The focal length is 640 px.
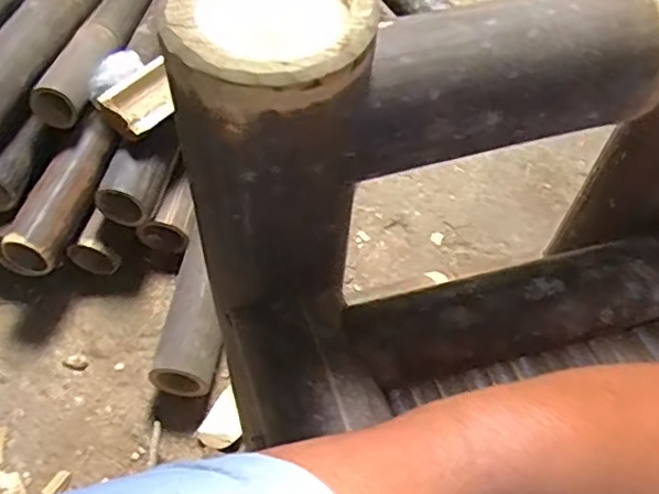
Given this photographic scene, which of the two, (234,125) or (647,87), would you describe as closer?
(234,125)

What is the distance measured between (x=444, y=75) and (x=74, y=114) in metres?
0.554

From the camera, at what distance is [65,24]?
0.740 meters

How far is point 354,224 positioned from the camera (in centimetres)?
81.6

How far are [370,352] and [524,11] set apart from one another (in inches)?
6.64

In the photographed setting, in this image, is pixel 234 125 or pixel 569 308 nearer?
pixel 234 125

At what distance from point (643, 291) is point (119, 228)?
1.831 feet

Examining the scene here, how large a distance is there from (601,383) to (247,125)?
0.159 metres

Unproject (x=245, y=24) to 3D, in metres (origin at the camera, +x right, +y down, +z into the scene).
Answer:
(-0.030, -0.077, 0.225)

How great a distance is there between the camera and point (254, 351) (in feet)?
1.108

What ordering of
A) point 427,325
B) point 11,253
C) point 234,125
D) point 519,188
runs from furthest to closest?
1. point 519,188
2. point 11,253
3. point 427,325
4. point 234,125

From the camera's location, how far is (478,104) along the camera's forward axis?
0.877ft

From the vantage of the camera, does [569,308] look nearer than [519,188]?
Yes

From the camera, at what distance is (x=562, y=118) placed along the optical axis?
0.292 metres

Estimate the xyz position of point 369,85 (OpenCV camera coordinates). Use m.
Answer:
(0.015, -0.062, 0.254)

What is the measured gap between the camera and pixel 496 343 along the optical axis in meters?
0.344

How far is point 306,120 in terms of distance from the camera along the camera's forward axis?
9.11 inches

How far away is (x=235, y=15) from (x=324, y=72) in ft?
0.128

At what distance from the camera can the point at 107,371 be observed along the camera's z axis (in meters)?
0.681

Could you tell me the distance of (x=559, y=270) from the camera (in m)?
0.361

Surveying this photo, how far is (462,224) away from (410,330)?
0.521m

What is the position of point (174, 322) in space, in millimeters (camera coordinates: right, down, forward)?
(-158, 77, 635)

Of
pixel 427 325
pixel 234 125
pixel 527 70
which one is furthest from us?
pixel 427 325
